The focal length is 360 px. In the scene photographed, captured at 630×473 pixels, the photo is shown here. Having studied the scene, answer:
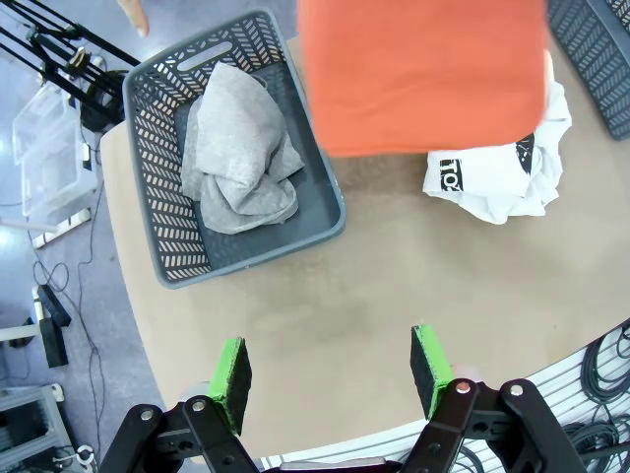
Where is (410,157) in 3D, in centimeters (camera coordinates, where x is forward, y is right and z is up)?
(45.9, 13.2, 10.8)

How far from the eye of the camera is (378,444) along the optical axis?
571mm

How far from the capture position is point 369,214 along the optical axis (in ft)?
1.524

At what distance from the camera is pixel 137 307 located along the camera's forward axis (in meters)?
0.518

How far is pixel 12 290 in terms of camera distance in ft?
5.535

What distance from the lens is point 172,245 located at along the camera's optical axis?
1.375 ft

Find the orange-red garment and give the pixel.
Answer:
[423,74]

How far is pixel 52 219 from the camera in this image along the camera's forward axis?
1.634 metres

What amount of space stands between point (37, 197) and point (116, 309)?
86.6cm

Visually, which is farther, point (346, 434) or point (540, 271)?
point (346, 434)

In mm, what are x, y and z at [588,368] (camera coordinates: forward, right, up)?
(500, 525, -249)

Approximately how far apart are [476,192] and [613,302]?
0.301 meters

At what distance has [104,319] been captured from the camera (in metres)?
1.515

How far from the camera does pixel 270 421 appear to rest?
0.469 m

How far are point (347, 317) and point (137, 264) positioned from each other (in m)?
0.339

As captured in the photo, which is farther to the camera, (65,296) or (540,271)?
(65,296)

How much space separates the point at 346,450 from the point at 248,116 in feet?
1.905

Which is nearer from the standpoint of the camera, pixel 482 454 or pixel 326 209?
pixel 326 209
